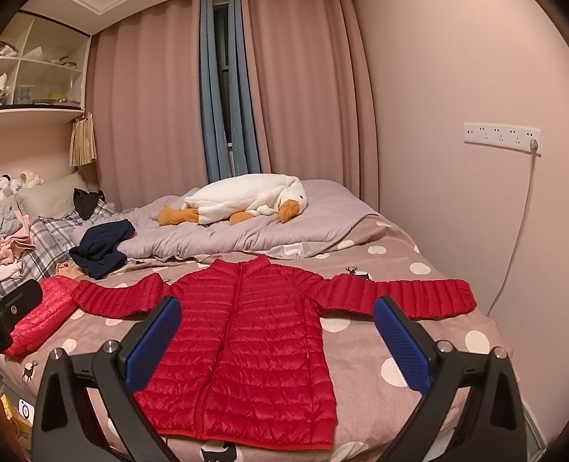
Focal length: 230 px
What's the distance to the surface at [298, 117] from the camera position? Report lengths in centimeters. 150.6cm.
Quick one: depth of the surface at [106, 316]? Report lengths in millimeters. 498mm.
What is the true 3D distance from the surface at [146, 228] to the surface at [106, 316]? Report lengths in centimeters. 70.3cm.
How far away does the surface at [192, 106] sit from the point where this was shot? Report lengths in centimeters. 141.6cm.
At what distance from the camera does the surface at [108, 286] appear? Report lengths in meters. 0.660m.
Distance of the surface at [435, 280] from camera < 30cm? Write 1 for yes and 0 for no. 0
